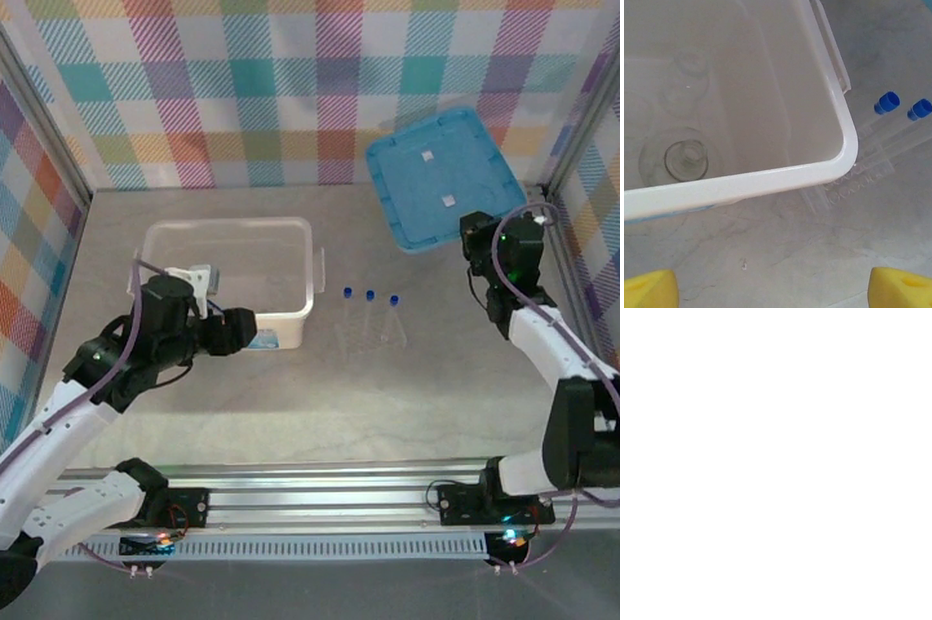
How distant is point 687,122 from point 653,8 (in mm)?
120

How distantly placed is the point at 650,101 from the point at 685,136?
54 millimetres

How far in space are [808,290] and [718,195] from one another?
0.238 meters

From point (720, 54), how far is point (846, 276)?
1.021 feet

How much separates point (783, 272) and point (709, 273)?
0.085 meters

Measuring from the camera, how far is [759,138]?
1.033ft

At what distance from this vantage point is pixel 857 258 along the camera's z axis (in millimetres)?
390

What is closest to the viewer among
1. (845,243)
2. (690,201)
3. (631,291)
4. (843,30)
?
(631,291)

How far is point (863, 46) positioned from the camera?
0.561 meters

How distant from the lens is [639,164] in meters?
0.314

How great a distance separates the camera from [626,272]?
27.3cm

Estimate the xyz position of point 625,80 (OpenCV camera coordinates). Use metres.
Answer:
(-0.170, -0.082, 0.339)

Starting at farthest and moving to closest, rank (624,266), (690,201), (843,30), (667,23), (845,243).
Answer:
(843,30)
(845,243)
(667,23)
(624,266)
(690,201)

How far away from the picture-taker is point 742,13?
0.318 meters

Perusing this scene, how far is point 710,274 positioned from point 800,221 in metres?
0.125

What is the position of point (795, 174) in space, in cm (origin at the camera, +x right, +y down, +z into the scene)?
(1.1, 1.2, 18.7)

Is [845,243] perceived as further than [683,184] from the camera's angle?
Yes

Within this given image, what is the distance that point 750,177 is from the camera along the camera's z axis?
172 millimetres

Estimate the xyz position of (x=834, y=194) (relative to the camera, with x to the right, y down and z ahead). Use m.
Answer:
(0.075, 0.054, 0.410)

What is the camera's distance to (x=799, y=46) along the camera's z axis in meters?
0.252

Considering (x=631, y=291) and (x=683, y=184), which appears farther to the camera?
(x=683, y=184)

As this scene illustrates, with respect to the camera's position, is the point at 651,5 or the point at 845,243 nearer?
the point at 651,5

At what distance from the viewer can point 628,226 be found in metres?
0.288
